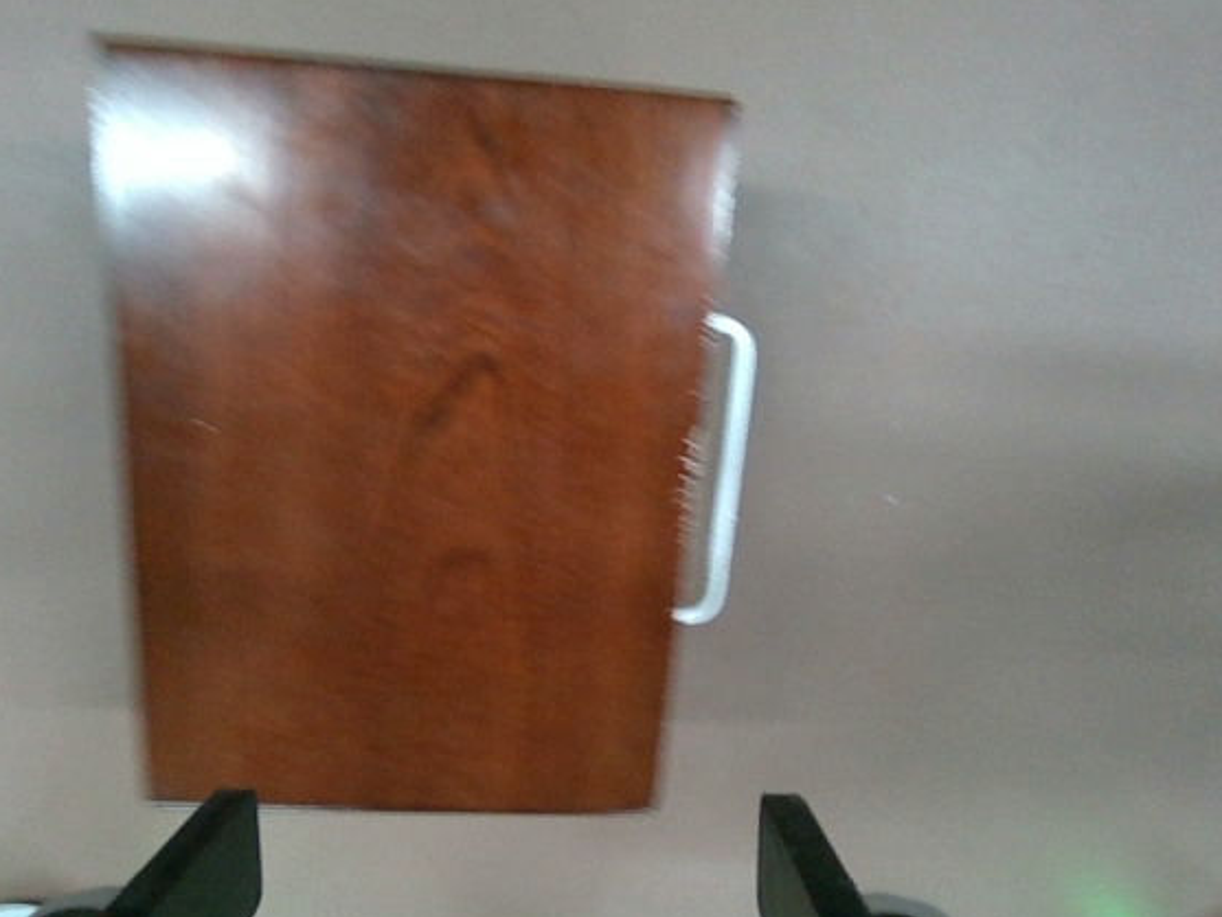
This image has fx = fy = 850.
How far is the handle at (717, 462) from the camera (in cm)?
62.4
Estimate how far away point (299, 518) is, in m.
0.387
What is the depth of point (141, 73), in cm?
33.5
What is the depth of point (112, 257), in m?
0.352
